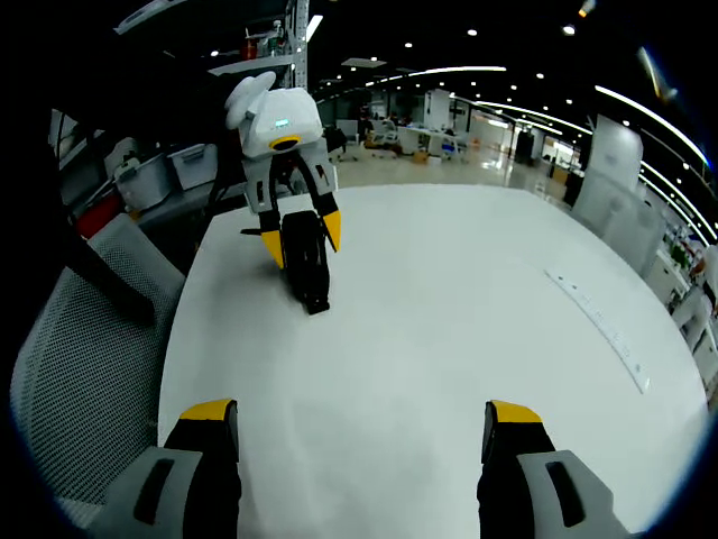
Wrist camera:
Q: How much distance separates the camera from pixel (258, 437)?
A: 151 mm
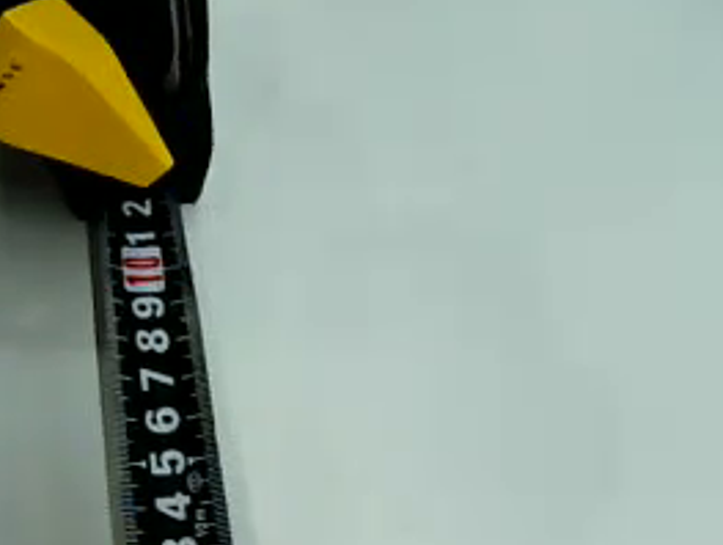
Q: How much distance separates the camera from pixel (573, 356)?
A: 177 mm
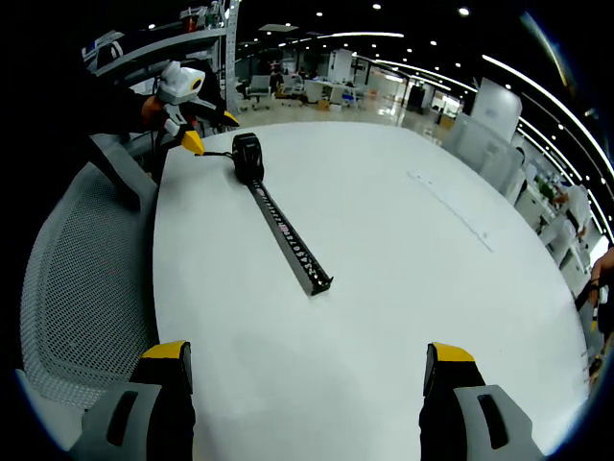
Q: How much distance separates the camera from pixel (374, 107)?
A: 4087 mm
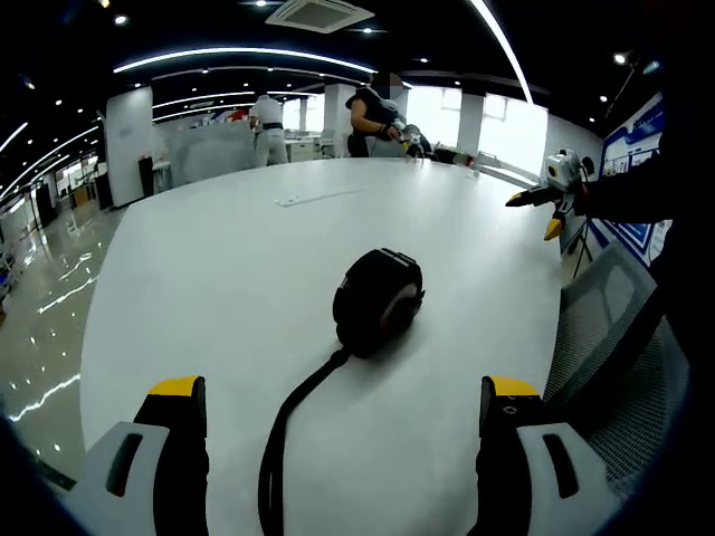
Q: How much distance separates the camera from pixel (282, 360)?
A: 204 mm
